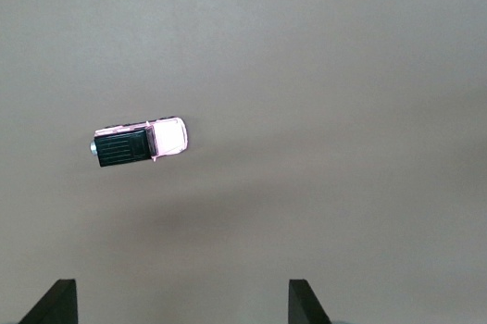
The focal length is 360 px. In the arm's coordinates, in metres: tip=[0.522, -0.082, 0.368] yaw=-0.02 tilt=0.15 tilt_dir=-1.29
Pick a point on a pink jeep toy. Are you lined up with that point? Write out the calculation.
Pink jeep toy: at (140, 142)
Where the gripper would land: (187, 135)
Gap right in the image ≈ -0.063 m
Gap up in the image ≈ 0.000 m
Image right, in the arm's axes = (cos(yaw), sin(yaw)) = (cos(-0.02), sin(-0.02)) = (1.000, -0.020)
Image up, in the arm's axes = (-sin(yaw), cos(yaw)) = (0.020, 1.000)
Move = gap right × image right + gap up × image up = -0.063 × (1.000, -0.020) + 0.000 × (0.020, 1.000) = (-0.063, 0.001) m
Goal = tip + move = (0.522, -0.082) + (-0.063, 0.001) = (0.459, -0.081) m
Distance to move = √((-0.063)² + 0.001²) = 0.063 m
Lined up (within 0.02 m)? 0.063 ≥ 0.02, so no
